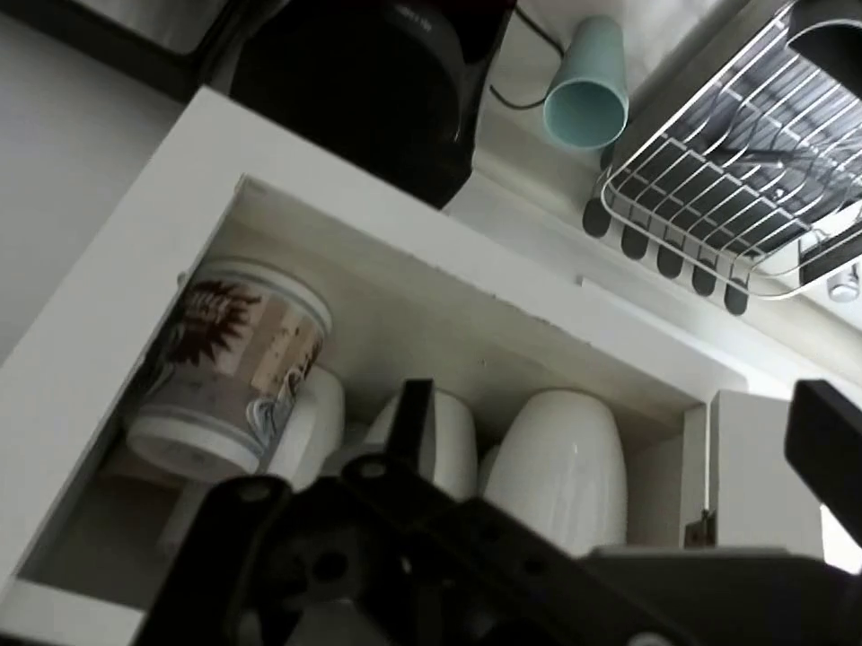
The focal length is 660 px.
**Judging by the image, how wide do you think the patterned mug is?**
about 8.4cm

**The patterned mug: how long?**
about 12.5cm

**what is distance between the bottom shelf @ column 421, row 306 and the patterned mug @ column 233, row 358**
about 11.0cm

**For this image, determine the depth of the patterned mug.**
about 37.1cm

